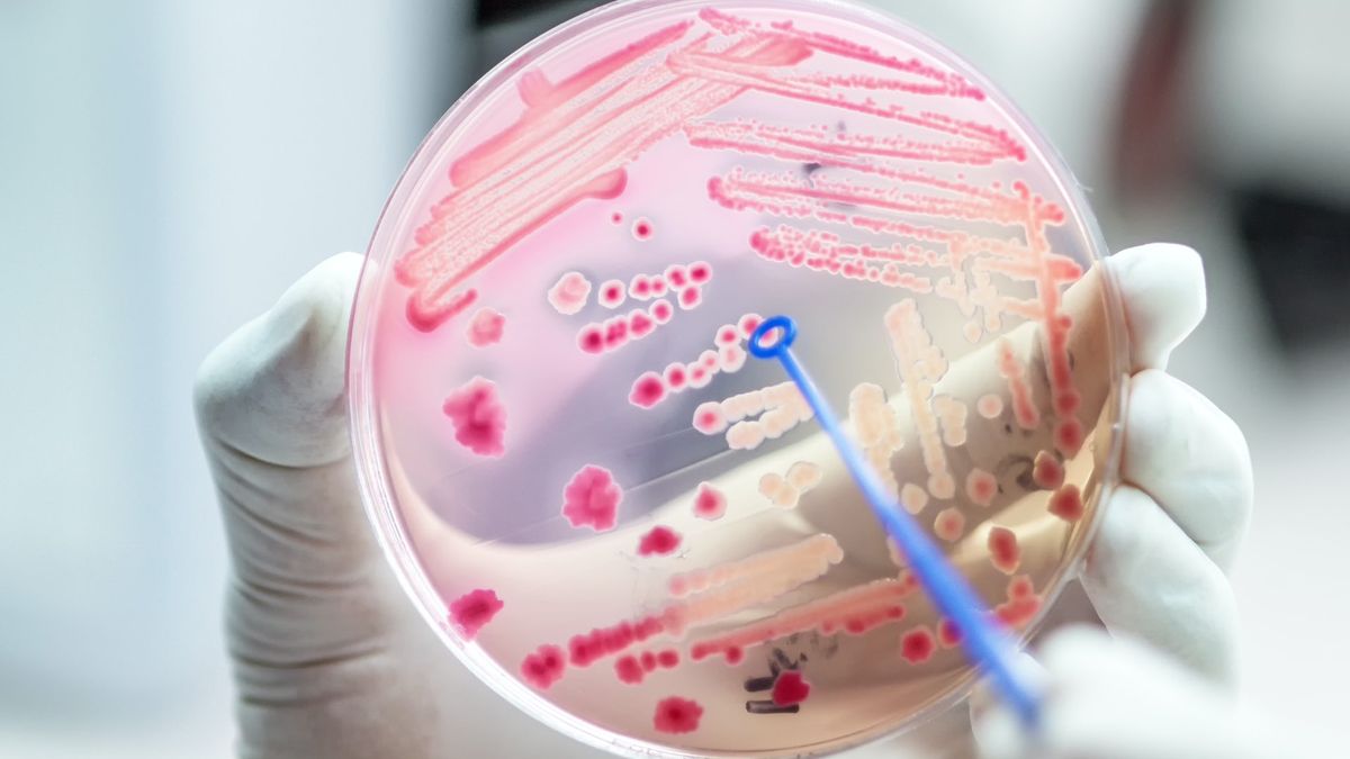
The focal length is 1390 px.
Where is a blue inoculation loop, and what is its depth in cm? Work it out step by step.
Location: (911, 539)
Edge pixels: (762, 324), (1033, 725)
Span in pixels = sqrt((1033 - 762)^2 + (725 - 324)^2) = 484 px
Actual span: about 5.5 cm
Distance = focal length * actual span / span in pixels = 1390 * 5.5 / 484 = 15.8 cm
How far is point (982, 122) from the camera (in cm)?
17.0
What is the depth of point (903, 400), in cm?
17.5
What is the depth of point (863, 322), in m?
0.175
